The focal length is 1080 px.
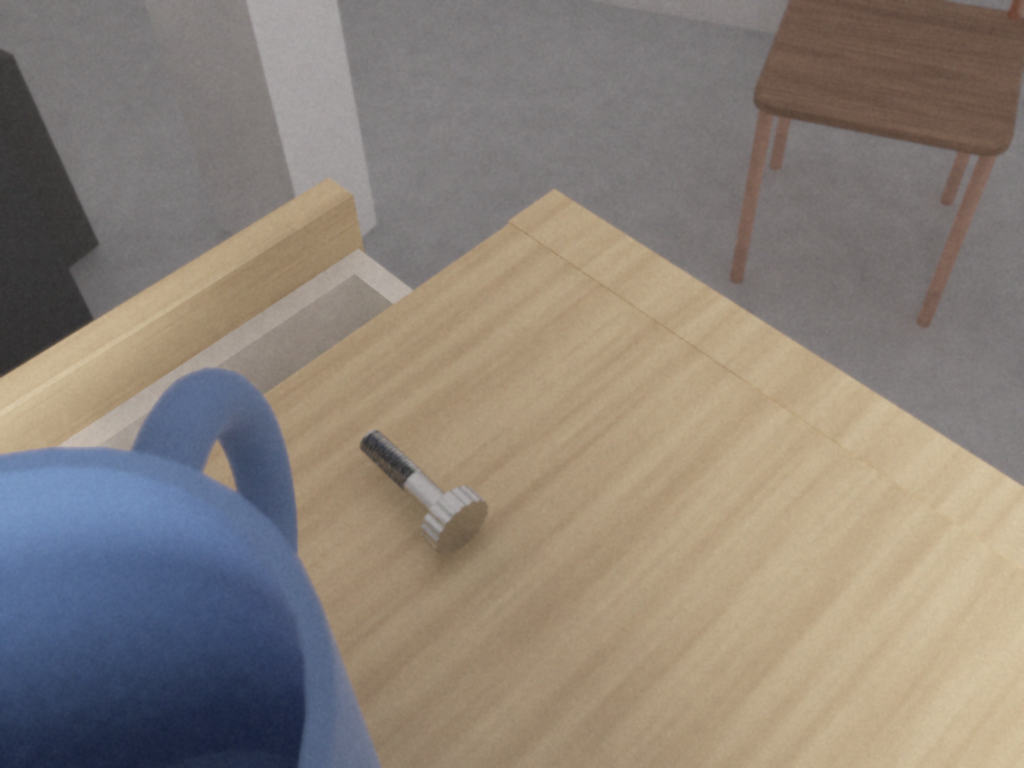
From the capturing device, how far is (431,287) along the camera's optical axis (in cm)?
27.6

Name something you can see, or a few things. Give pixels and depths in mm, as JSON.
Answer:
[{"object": "bolt", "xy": [442, 508], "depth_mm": 218}]

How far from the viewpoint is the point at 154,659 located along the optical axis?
167mm

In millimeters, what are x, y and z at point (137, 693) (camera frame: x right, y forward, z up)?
(-60, 174, -50)

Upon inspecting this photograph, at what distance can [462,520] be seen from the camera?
0.220m

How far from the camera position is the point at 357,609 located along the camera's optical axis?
0.219 m

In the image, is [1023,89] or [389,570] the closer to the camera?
[389,570]

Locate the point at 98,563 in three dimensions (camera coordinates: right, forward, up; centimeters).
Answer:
(-5.5, 14.4, -2.4)

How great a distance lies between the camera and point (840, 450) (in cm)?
24.0

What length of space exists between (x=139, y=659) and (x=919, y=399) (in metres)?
2.058

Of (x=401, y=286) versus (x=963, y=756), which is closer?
(x=963, y=756)

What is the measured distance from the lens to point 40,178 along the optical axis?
2187mm

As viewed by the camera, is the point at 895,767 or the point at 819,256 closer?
the point at 895,767

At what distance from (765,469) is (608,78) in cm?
260.7

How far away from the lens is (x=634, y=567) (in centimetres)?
22.3

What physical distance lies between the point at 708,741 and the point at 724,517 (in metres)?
0.049

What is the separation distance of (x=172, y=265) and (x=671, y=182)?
112.3cm

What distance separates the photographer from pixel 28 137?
2.121 m
